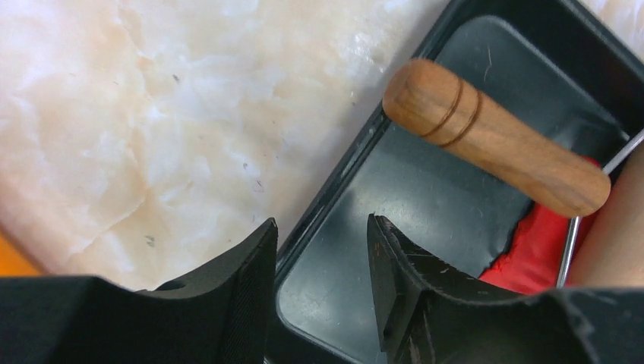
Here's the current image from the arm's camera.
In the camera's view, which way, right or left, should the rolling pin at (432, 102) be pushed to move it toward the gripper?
left
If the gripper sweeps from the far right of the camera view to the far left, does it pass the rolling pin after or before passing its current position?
before
